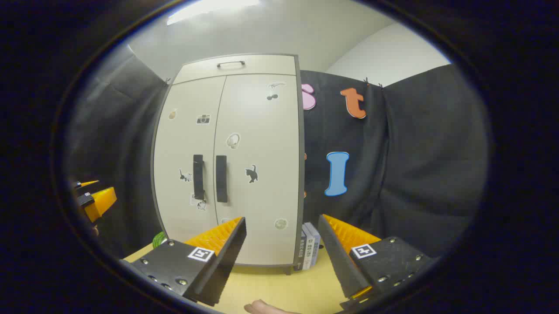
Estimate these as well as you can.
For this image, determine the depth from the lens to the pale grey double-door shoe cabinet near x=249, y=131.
about 408 mm
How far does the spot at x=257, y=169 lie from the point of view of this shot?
about 402 mm
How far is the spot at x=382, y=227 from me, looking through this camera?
about 677 mm
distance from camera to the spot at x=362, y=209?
about 782 mm
